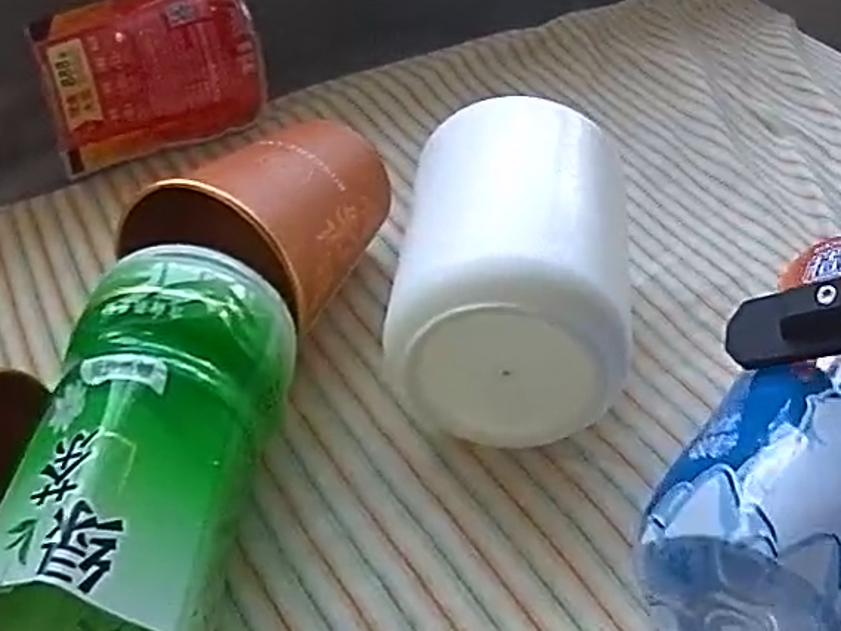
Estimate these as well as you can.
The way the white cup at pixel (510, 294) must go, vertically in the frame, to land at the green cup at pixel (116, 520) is down.
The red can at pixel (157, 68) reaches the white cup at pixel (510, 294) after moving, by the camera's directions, 132 millimetres to the right, 125 millimetres down and 133 millimetres back.
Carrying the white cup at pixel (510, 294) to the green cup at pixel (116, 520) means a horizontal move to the left in the frame.
